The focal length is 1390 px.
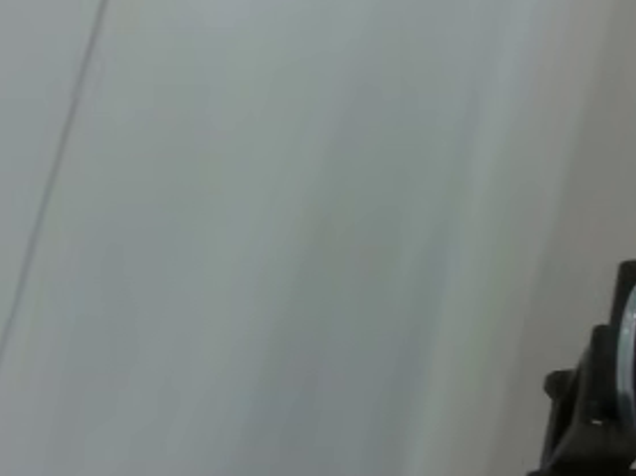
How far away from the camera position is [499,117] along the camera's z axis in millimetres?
1224

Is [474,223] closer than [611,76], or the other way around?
[474,223]

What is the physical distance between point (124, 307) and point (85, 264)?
0.174ft

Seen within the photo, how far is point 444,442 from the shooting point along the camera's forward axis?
1.311 m

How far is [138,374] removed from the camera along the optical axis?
746mm

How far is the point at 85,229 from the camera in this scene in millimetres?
662

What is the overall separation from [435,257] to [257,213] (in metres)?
0.357

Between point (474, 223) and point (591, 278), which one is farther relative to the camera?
point (591, 278)

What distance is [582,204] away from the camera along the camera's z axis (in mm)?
1491

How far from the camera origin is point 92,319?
2.261ft

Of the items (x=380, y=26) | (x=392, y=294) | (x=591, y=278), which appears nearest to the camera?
(x=380, y=26)

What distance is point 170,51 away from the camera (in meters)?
0.691

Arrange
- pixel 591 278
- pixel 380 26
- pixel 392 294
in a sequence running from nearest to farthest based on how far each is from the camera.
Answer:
pixel 380 26 < pixel 392 294 < pixel 591 278

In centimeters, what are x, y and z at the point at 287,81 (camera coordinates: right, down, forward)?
(-1.8, -9.3, 82.1)

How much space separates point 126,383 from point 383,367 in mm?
399

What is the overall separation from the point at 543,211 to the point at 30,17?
924 millimetres

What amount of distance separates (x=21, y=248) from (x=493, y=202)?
0.711 metres

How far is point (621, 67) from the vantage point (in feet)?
4.872

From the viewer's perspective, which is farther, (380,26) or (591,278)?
(591,278)

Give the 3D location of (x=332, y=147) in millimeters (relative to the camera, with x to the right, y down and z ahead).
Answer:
(10, -59, 911)

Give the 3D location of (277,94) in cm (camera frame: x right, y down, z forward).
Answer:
(-2.3, -8.4, 81.7)

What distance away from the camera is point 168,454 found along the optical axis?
801 mm

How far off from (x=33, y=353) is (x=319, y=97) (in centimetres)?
29.9
